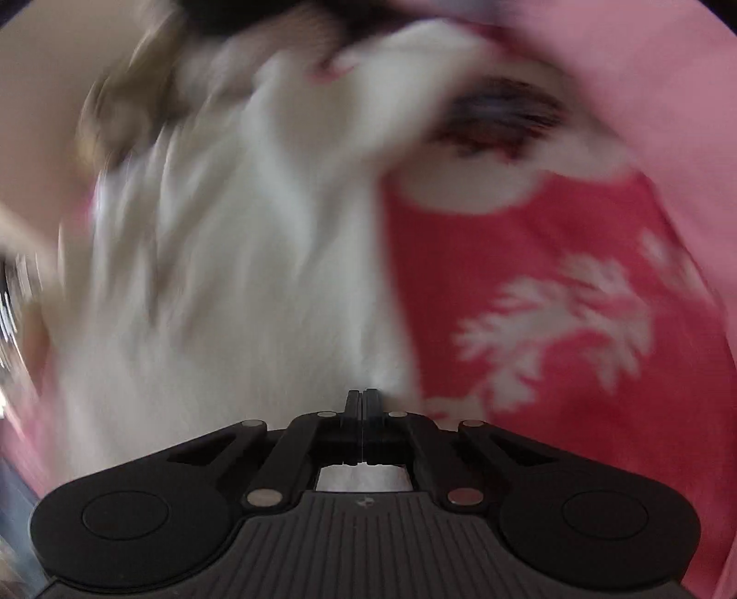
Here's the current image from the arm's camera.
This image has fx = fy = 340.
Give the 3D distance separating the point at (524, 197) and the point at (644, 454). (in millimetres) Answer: 168 millimetres.
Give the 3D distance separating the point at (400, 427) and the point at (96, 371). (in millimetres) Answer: 364 millimetres.
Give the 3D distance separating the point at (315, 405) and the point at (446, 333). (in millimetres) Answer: 79 millimetres.
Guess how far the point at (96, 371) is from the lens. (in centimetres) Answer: 29.0 centimetres.
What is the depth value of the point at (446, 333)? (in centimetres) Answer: 18.2 centimetres.
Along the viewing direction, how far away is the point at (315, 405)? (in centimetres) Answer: 17.6 centimetres.
